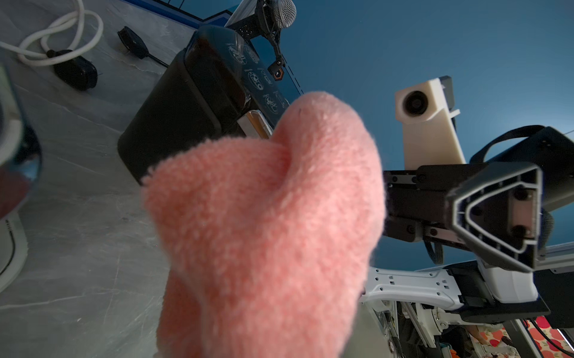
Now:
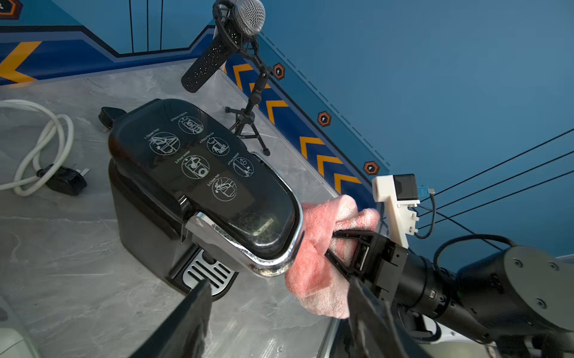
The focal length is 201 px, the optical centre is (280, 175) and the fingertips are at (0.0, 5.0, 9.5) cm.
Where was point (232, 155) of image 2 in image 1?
[275, 89]
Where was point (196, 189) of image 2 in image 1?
[256, 95]
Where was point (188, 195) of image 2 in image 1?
[251, 95]
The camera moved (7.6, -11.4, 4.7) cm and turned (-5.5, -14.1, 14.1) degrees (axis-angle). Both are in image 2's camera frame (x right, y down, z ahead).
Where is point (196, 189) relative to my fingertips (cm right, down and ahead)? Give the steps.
In image 1: (256, 95)
Lens distortion: small
With the camera's turn undone = (256, 95) rotated by (5.5, 14.1, -14.1) degrees = (283, 75)
Parallax in y = 75 - 189 = -114 px
Pixels from centre = 75 - 175 = -100 px
Depth = (focal length * move down - pixels from centre * move ahead) / parallax = (201 * (-11.4) - (-100) * 4.7) / (-114) = (-2291.4 - (-470)) / (-114) = -1821.4 / (-114) = 16.0 cm
Right of the camera = (x - centre x) * depth / focal length = (196 - 280) * 16.0 / 201 = -6.7 cm
Down from the camera = (y - centre y) * depth / focal length = (189 - 175) * 16.0 / 201 = 1.1 cm
Offset = (right, down, depth) - fingertips = (-6.7, 1.1, 16.0) - (0.0, 5.0, 9.5) = (-6.7, -3.9, 6.5) cm
Is that point where the fingertips would close? no
